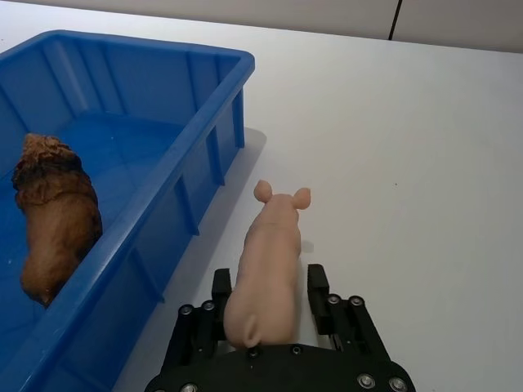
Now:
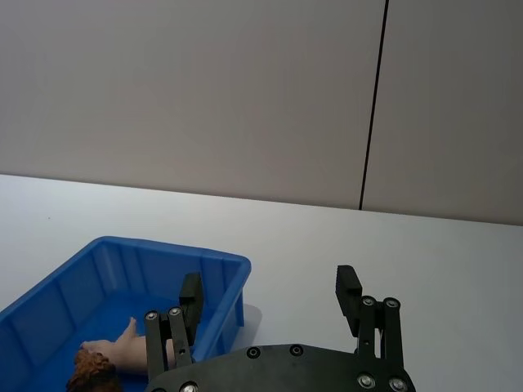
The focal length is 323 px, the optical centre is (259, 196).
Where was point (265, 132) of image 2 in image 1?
out of view
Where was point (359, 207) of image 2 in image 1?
[389, 37]
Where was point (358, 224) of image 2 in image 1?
[387, 55]
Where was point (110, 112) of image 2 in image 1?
out of view
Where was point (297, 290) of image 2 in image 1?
[309, 116]
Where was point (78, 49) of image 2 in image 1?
out of view
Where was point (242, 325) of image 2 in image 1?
[242, 146]
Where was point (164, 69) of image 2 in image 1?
out of view
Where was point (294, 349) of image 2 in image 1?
on the gripper
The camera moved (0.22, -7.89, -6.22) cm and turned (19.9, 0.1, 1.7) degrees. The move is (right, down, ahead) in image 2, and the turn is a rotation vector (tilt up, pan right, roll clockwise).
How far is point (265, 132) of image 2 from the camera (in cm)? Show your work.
Match in image 1: out of view, so can't triangulate
Depth ≈ 53.3 cm
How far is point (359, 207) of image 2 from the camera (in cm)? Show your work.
Match in image 1: (389, 37)
Lens distortion: small
Corrected for the turn = (389, 37) rotated by (-19.9, -0.1, -1.7) degrees = (373, 157)
Shift in y = 157 − 207 = -50 px
Pixels from centre = 157 − 196 = -39 px
Depth = (focal length × move down − pixels from centre × move ahead) / shift = (323 × (-7.89) − (-39) × (-6.22)) / (-50) = (-2548.47 − 242.58) / (-50) = -2791.05 / (-50) = 55.8 cm
